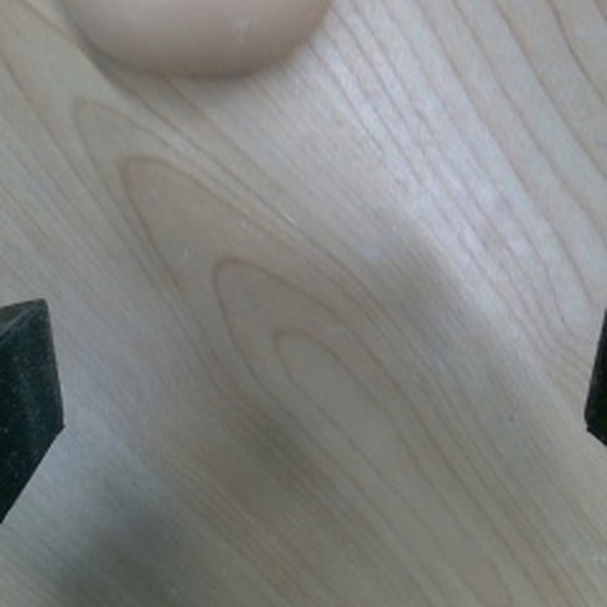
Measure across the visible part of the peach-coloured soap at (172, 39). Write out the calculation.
Physical size ≈ 4.5 cm
Edges: (87, 39), (307, 39)
Apparent size = 307 - 87 = 220 px
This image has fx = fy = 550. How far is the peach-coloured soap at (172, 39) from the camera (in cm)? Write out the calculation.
Depth = focal length · physical size / apparent size = 550 · 4.5 / 220 = 11.2 cm
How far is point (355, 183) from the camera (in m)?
0.121
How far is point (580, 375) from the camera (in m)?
0.135
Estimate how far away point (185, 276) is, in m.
0.124
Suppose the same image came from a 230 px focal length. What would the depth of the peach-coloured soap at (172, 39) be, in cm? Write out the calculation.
Depth = focal length · physical size / apparent size = 230 · 4.5 / 220 = 4.7 cm
